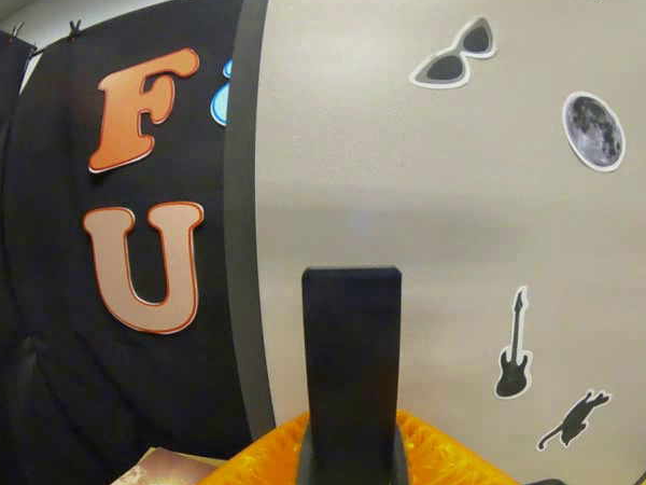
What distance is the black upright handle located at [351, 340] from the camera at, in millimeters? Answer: Around 109 millimeters.
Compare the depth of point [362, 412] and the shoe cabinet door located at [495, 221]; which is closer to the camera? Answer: Point [362, 412].
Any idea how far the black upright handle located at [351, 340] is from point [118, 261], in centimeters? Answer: Around 72 centimeters.
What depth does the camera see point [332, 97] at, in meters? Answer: Around 0.14 meters.
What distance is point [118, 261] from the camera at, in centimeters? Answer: Around 67 centimeters.
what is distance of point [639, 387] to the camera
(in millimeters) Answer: Around 143 millimeters.
